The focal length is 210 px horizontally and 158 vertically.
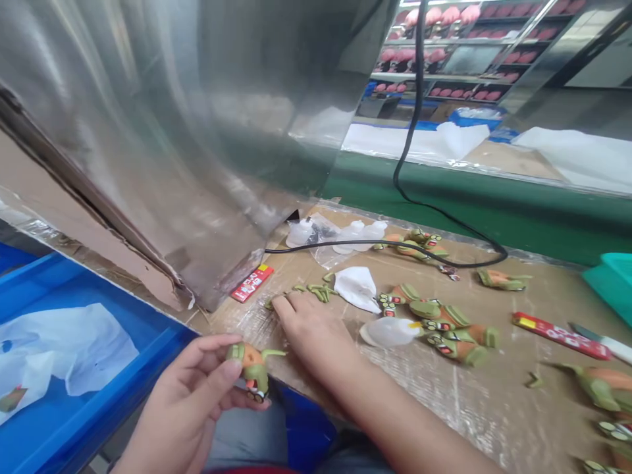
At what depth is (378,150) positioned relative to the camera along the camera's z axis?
79.4cm

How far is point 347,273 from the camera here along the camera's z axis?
1.212ft

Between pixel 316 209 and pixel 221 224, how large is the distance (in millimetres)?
223

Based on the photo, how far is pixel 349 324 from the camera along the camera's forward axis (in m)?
0.324

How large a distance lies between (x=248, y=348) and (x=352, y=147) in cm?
84.3

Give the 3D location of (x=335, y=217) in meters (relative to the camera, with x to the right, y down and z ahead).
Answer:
(0.037, -0.057, 0.486)

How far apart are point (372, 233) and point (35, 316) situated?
2.520 ft

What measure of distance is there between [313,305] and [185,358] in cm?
15.1

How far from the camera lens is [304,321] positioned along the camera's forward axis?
0.237 metres

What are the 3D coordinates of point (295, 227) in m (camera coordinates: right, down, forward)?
(-0.038, -0.022, 0.365)

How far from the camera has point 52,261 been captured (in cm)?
35.3

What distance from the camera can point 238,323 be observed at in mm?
276

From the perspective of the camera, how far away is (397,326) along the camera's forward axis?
259mm

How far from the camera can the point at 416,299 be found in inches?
14.12

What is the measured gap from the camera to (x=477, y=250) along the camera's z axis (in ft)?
1.656

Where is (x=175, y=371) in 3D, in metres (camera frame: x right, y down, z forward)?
(-0.117, 0.154, 0.154)
